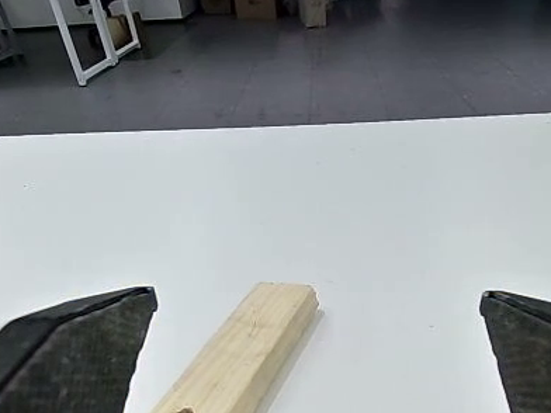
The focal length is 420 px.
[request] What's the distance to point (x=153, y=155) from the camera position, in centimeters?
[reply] Close to 49 cm.
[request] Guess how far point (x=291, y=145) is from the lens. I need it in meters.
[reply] I'd estimate 0.48 m.
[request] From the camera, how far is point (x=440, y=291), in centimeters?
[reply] Somewhere near 26 cm.
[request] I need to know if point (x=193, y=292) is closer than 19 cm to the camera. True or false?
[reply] false
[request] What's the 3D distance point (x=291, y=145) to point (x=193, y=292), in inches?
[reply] I get 9 in.
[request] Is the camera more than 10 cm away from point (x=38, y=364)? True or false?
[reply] false
